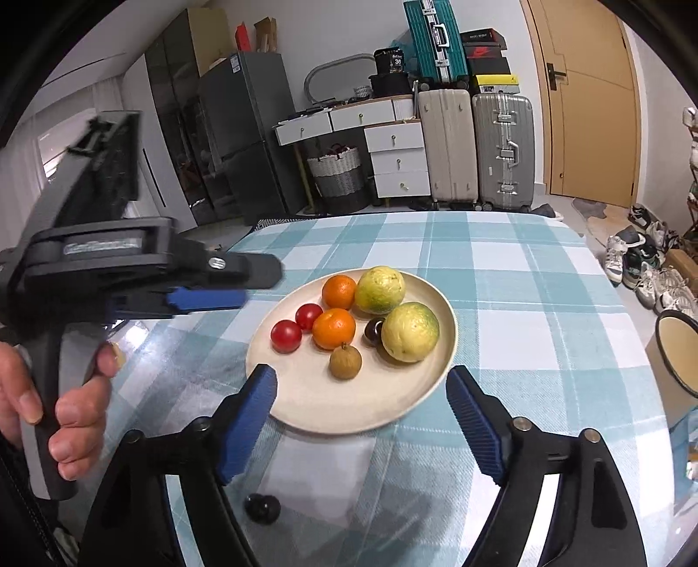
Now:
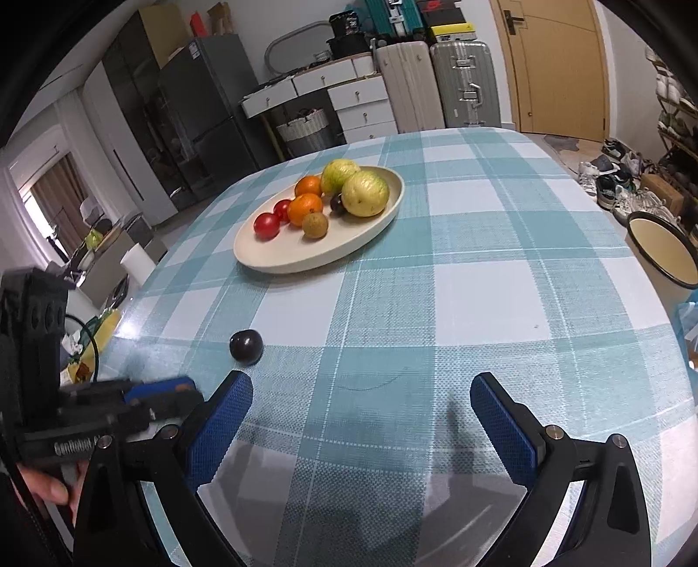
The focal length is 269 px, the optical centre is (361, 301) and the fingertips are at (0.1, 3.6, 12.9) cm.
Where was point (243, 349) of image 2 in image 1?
[262, 515]
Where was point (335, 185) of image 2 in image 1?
[373, 304]
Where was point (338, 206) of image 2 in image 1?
[375, 337]
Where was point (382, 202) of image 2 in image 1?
[430, 351]
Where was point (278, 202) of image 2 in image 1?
[303, 306]
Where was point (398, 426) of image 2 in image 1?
out of view
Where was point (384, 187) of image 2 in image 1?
[434, 334]
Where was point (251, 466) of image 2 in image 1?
out of view
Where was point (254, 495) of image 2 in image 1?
out of view
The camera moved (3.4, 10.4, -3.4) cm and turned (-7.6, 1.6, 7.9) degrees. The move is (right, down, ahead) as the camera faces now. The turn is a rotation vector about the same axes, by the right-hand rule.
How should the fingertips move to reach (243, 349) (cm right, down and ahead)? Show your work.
Match in image 1: (262, 515)
Lens distortion: too large to triangulate
Depth ≈ 18.4 cm
Right of the camera ≈ -8.8 cm
Down from the camera ≈ 3.5 cm
Offset = (right, down, depth) − fingertips = (-8.8, 3.5, 18.4) − (0.1, 3.6, 12.9) = (-8.9, -0.1, 5.5) cm
Between the fingers? no
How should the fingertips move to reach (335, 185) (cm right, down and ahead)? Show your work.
Match in image 1: (373, 304)
Lens distortion: too large to triangulate
Depth ≈ 30.0 cm
Right of the camera ≈ -3.2 cm
Down from the camera ≈ -14.0 cm
Offset = (right, down, depth) − fingertips = (-3.2, -14.0, 30.0) − (0.1, 3.6, 12.9) = (-3.3, -17.6, 17.1) cm
Between the fingers? no
